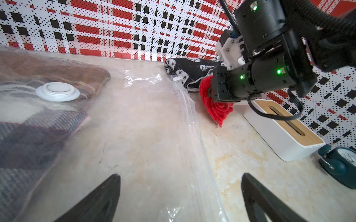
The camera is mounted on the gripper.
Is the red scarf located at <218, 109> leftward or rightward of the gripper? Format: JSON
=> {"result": "right"}
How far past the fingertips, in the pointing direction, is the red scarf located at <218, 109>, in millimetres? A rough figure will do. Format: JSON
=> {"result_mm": 227}
